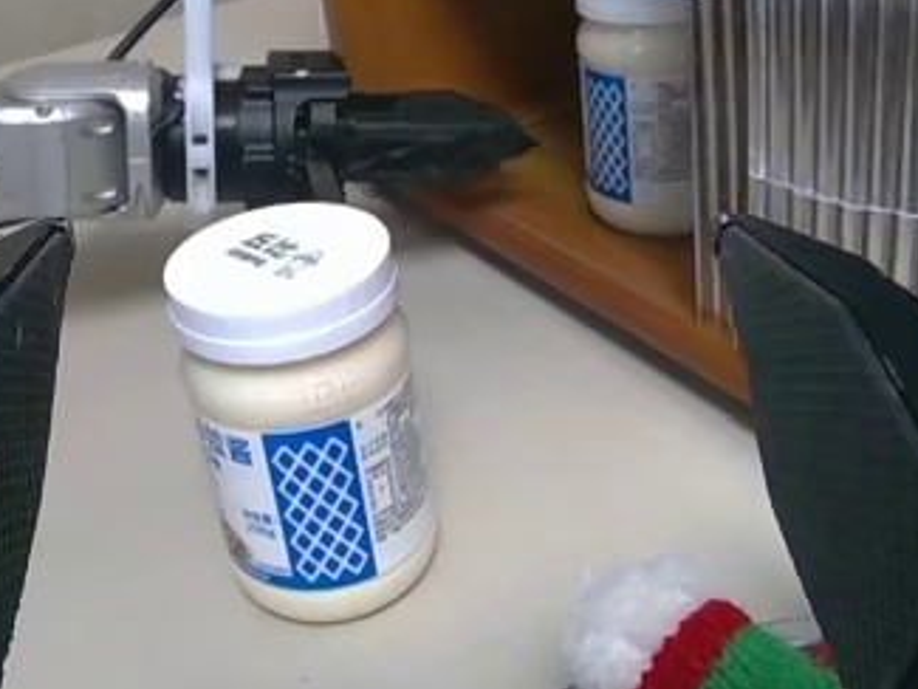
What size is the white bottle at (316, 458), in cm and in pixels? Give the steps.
True span ~ 10.5 cm
Edges: (267, 211), (348, 615)
Apparent span = sqrt((348 - 267)**2 + (615 - 211)**2) = 412 px
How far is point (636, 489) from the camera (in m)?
0.309
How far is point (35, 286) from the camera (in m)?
0.097
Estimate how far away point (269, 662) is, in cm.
28.0
